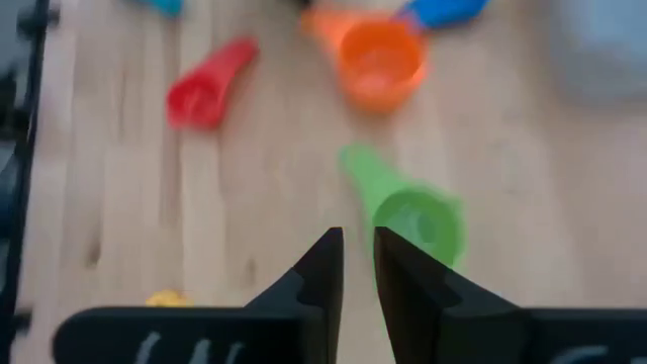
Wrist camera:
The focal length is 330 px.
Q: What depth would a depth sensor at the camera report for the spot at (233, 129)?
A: 36.1 centimeters
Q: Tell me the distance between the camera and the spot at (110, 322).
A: 3.5 centimeters
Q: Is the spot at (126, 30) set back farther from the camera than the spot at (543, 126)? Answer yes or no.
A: Yes
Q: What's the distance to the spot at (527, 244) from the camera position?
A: 30.3 centimeters
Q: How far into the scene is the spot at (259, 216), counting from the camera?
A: 33.5 centimeters
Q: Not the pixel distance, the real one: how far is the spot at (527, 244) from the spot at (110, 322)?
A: 34.4 centimeters
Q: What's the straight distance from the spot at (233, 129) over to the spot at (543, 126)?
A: 32.3 centimeters
